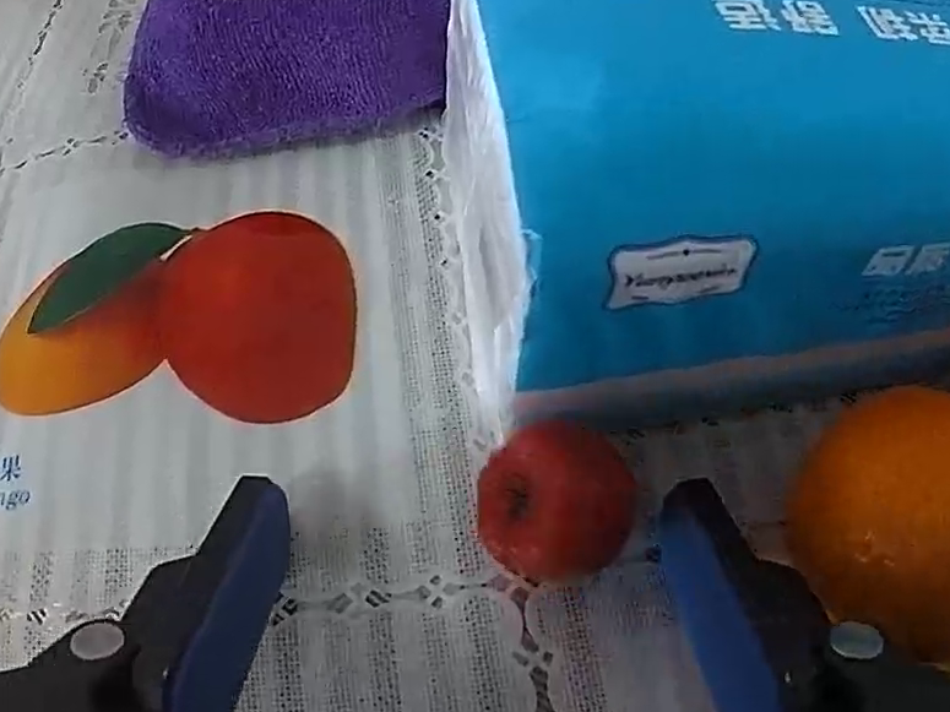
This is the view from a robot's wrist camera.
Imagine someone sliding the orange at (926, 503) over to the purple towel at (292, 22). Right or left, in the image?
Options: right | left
left
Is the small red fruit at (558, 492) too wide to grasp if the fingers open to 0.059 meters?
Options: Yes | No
No
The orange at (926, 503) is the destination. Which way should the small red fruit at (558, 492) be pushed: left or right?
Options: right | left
right
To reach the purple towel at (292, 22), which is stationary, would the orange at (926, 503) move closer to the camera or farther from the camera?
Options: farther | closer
farther
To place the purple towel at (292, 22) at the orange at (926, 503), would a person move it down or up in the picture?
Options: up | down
down
